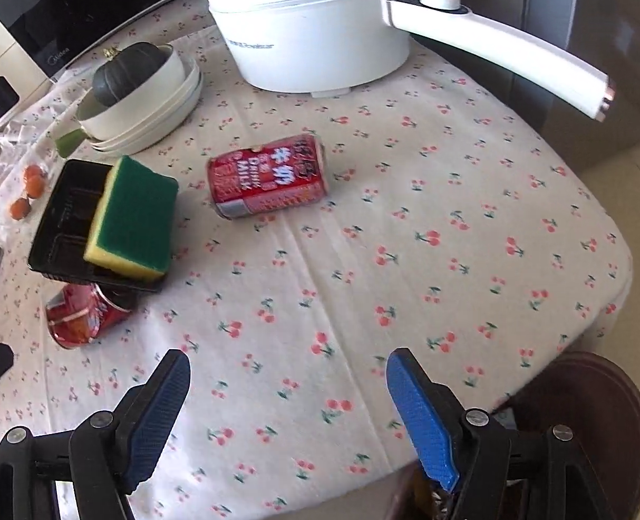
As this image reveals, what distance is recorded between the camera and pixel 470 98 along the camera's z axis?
0.283 m

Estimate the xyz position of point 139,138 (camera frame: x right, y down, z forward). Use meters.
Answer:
(-0.199, -0.139, 0.306)

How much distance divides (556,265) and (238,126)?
32.1 centimetres

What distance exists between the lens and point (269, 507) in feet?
0.514

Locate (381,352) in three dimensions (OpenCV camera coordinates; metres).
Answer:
(0.039, 0.056, 0.192)

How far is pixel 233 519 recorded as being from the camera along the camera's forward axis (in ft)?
0.518

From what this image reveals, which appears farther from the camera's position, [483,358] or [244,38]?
[244,38]

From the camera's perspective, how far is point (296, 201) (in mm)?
235

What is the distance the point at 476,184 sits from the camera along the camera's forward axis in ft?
0.773

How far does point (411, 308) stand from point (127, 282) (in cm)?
20.3

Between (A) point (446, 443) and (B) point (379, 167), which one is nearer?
(A) point (446, 443)

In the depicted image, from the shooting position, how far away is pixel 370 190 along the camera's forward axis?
249mm

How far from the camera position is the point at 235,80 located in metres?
0.367

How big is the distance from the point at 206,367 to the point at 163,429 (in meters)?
0.136

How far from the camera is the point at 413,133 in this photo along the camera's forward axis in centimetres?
27.2

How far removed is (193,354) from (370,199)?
17.5 centimetres

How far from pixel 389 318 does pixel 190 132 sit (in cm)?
29.5

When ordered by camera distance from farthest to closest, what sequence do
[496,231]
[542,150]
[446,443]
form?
[542,150] → [496,231] → [446,443]

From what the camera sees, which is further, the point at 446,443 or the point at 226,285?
the point at 226,285

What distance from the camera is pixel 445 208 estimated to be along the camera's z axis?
23.1 cm

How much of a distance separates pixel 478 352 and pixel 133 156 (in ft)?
1.336

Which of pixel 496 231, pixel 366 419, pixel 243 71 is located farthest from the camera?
pixel 243 71

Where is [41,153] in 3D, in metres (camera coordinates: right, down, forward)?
(-0.481, -0.195, 0.390)
